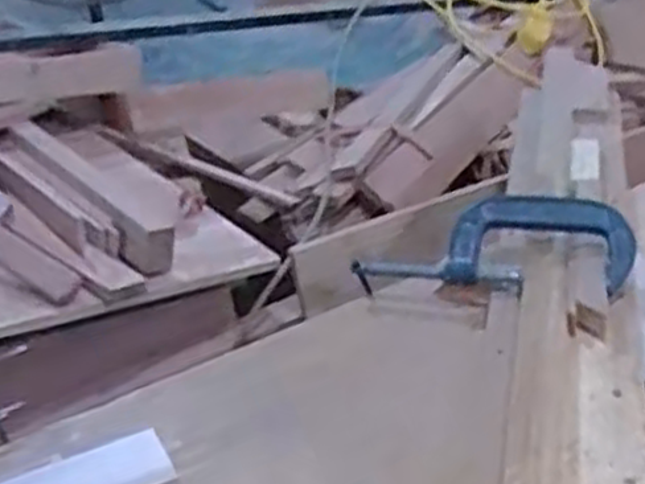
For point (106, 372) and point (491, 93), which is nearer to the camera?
point (106, 372)

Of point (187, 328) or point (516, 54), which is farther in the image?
point (516, 54)

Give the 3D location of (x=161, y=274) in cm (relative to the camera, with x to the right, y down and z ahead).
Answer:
(-19.7, 4.1, 117.3)

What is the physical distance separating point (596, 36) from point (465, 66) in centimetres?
41.6

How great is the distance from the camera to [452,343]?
0.816m

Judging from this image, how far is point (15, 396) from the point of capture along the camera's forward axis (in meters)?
1.169

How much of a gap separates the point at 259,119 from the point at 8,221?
0.630 m

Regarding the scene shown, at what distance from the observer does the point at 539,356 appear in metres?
0.786

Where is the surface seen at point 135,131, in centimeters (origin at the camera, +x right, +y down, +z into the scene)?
(-32.7, -19.2, 169.0)

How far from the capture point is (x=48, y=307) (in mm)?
1102

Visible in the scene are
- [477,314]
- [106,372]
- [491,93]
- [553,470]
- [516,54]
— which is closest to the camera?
[553,470]

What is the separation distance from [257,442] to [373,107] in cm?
122.3

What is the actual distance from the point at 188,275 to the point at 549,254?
1.688 feet

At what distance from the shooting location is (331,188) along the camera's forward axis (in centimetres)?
149.1

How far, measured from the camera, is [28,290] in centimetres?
111.6

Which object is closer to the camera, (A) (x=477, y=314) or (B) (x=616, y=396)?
(B) (x=616, y=396)

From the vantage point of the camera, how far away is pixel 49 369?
120.2 centimetres

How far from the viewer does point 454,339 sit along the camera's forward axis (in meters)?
0.822

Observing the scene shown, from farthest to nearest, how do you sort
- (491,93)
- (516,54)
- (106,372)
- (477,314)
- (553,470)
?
(516,54) > (491,93) > (106,372) > (477,314) > (553,470)

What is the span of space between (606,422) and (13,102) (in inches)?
43.09

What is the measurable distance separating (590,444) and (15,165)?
1.022 metres

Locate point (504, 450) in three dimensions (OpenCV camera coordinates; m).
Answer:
(0.131, 0.150, 0.668)

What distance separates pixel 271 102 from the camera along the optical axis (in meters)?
1.721
